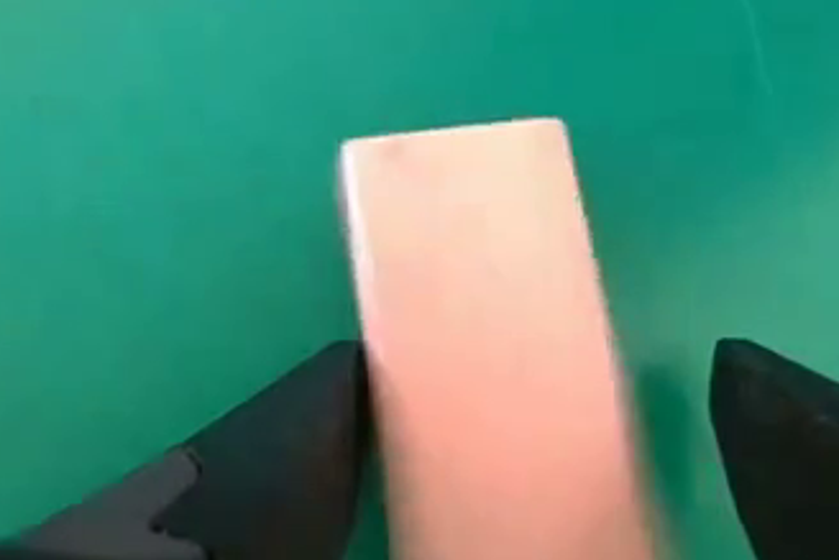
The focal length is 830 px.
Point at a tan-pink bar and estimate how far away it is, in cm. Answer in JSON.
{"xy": [528, 530], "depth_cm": 9.5}
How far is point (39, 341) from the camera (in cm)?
11.0
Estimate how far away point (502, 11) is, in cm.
13.1
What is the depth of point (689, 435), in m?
0.117
